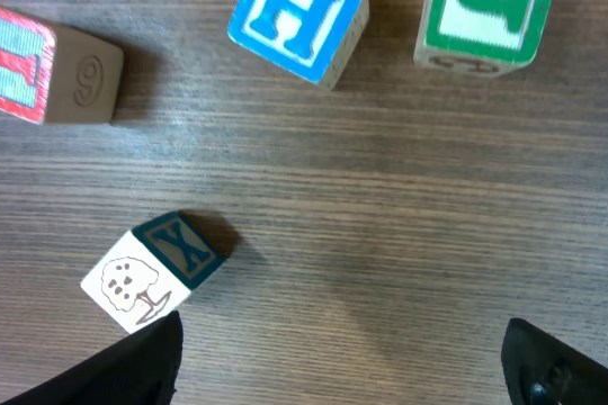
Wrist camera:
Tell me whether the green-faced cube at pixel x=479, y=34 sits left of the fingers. no
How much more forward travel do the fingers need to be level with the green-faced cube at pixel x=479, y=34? 3.6 centimetres along the approach axis.
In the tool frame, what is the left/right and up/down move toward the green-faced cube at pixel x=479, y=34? Move 3.7 centimetres right and 7.1 centimetres up.
